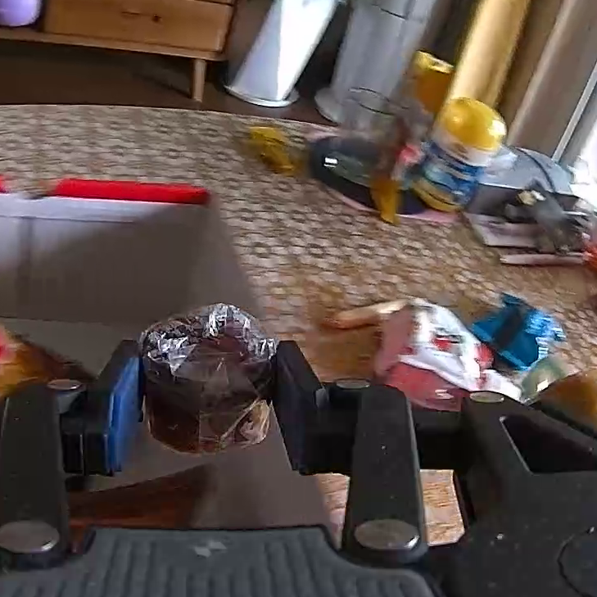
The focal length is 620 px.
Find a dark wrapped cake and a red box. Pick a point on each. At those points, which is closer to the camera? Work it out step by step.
Dark wrapped cake: pixel (206, 377), depth ~ 13.0 cm
Red box: pixel (18, 229), depth ~ 32.4 cm
Depths: 13.0 < 32.4
Answer: dark wrapped cake
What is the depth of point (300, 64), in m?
1.792
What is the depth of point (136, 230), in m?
0.339
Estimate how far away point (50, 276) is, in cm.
35.0
